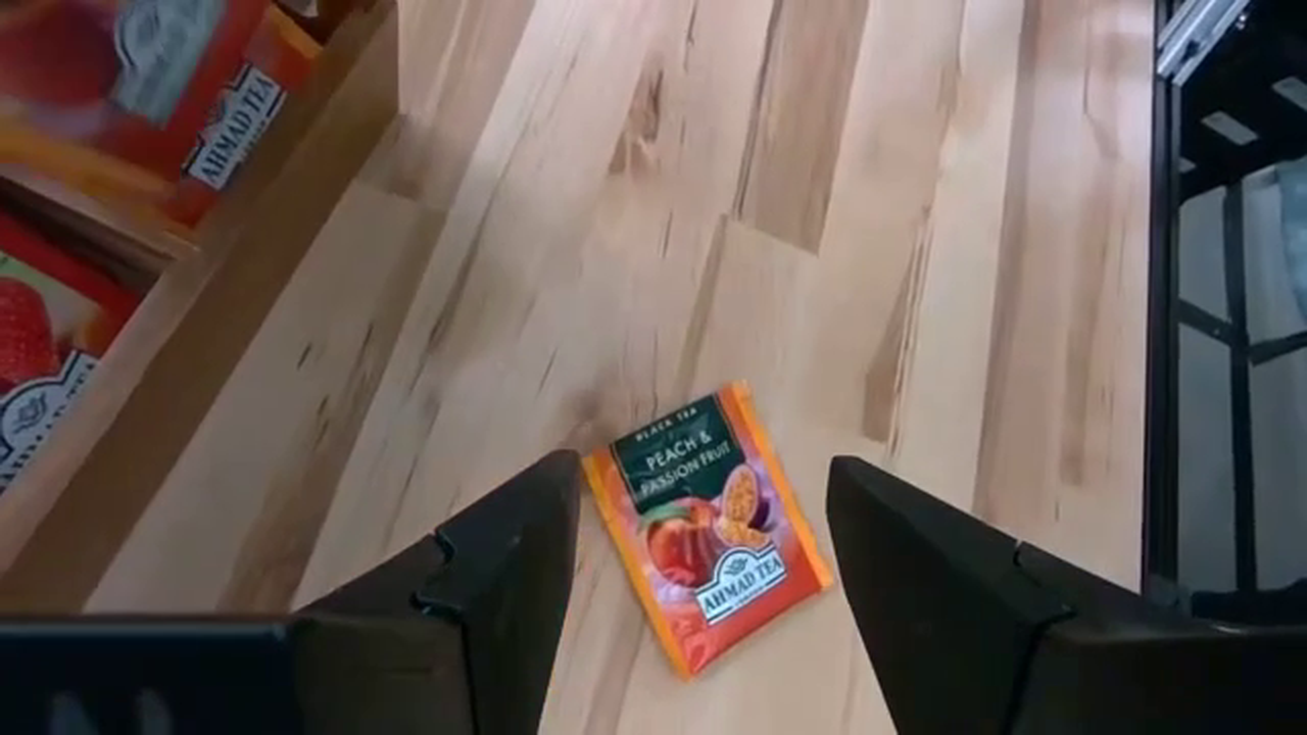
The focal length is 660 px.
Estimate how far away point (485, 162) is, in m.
0.220
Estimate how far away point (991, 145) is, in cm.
31.0
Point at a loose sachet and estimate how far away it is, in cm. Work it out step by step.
Location: (707, 525)
Endpoints: (658, 419), (755, 630)
Span in the image = sqrt((755 - 658)**2 + (630 - 419)**2) = 232 px
Real span ~ 7.6 cm
Distance from the camera = focal length * real span / span in the image = 660 * 7.6 / 232 = 21.6 cm
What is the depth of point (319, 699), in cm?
3.5
